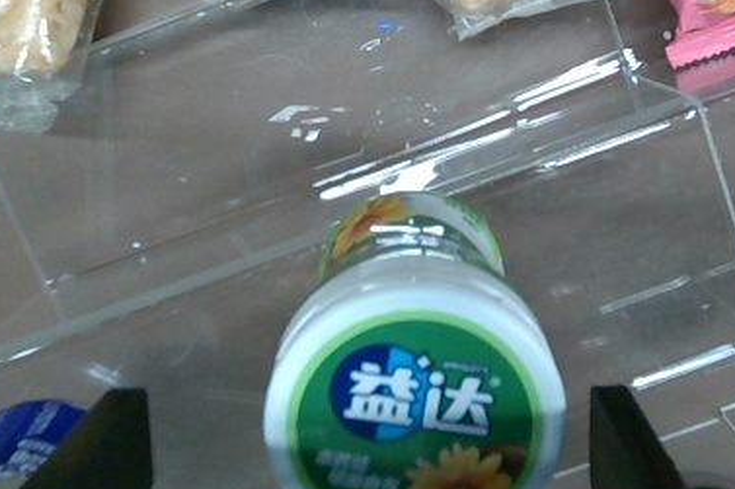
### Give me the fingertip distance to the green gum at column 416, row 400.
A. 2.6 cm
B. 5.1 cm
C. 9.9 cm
A. 2.6 cm

